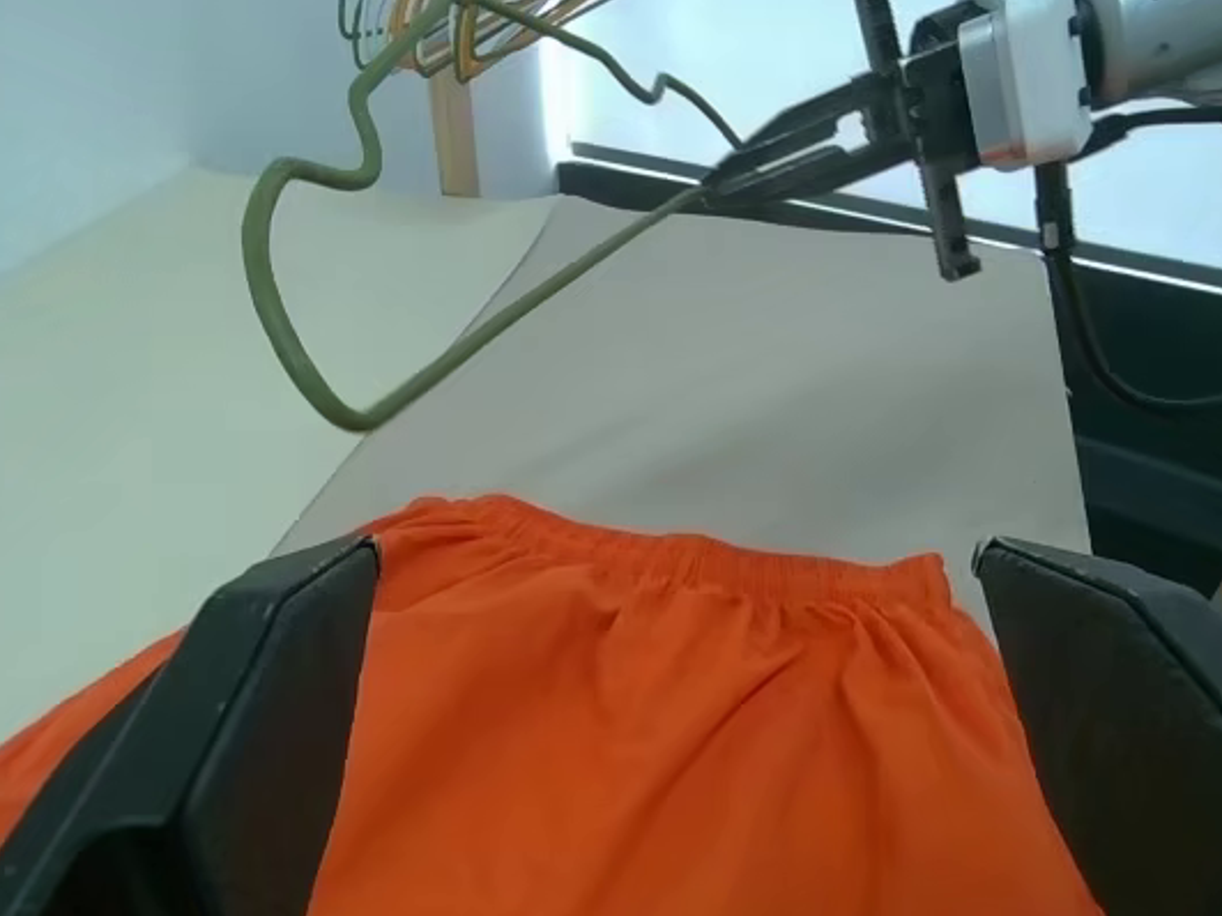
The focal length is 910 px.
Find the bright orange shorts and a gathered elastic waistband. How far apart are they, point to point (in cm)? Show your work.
Bright orange shorts: pixel (677, 779), depth: about 33.1 cm
Gathered elastic waistband: pixel (668, 560), depth: about 43.5 cm
Difference across the image: about 7.5 cm
Depth difference = 43.5 - 33.1 = 10.4 cm
Straight-line distance = sqrt(difference across the image^2 + depth difference^2) = sqrt(7.5^2 + 10.4^2) = 12.8 cm
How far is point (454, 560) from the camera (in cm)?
42.2
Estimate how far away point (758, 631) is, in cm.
39.4
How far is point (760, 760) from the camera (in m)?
0.336
